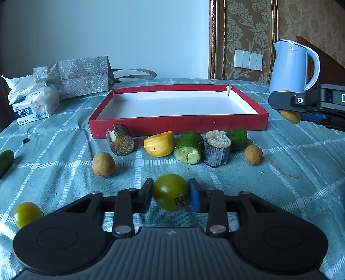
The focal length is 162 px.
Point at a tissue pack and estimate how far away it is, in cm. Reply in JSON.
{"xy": [35, 105], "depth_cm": 30.7}
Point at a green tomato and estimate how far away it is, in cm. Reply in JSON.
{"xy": [170, 192], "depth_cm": 12.4}
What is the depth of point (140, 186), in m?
0.17
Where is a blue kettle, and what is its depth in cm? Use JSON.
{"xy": [293, 66], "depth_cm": 40.6}
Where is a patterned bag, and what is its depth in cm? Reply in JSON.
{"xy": [80, 76], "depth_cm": 42.8}
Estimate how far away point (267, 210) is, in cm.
7.1
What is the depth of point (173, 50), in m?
0.69
